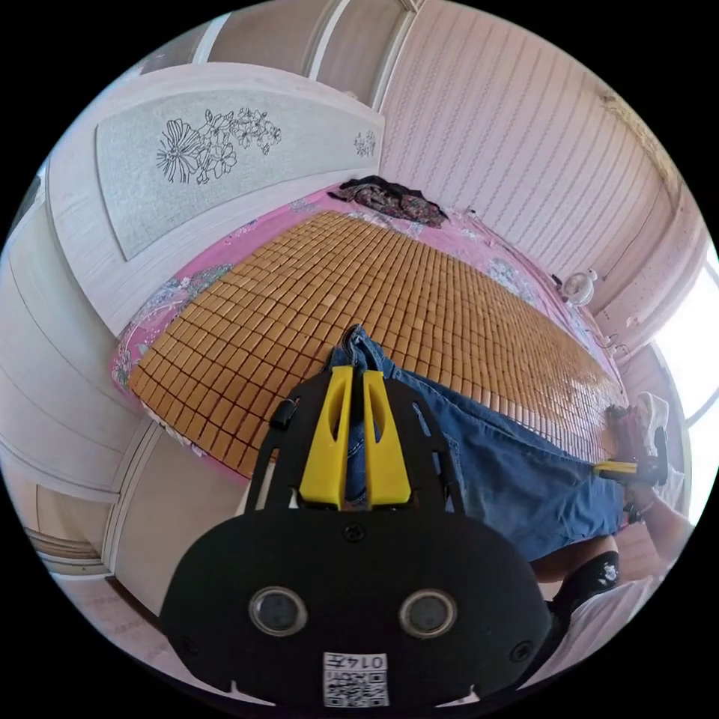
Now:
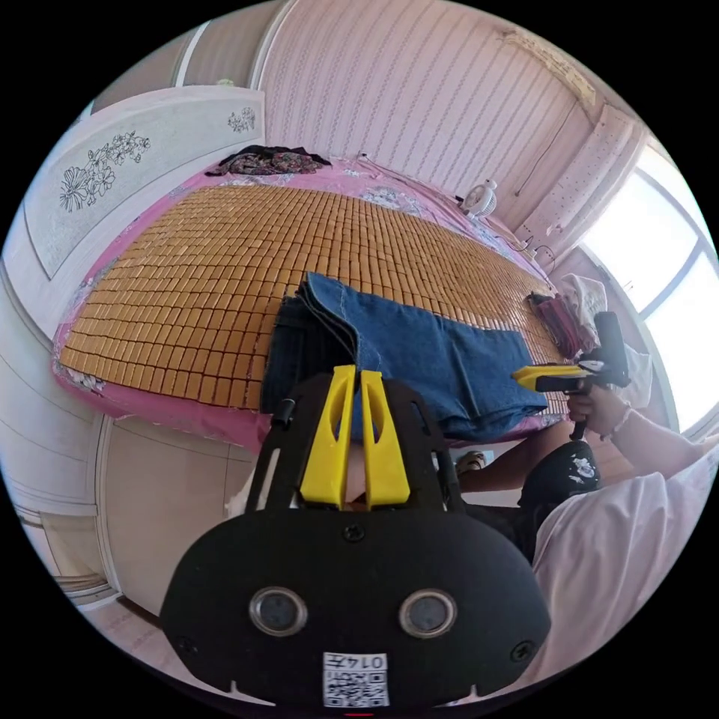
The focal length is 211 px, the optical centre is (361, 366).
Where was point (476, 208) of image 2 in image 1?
[575, 298]
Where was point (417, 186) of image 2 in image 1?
[524, 260]
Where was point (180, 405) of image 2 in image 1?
hidden
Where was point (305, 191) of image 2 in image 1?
[441, 253]
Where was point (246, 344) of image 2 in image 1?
hidden
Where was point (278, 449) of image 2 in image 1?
on the gripper
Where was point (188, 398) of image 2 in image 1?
hidden
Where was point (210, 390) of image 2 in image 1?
hidden
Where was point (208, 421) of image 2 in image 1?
hidden
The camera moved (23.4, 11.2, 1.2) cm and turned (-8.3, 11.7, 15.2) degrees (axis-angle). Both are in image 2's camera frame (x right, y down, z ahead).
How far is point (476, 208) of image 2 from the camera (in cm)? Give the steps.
Match in image 1: (575, 298)
Lens distortion: too large to triangulate
Depth ≈ 93.1 cm
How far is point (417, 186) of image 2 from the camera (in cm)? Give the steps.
Match in image 1: (524, 260)
Lens distortion: too large to triangulate
Depth ≈ 107.0 cm
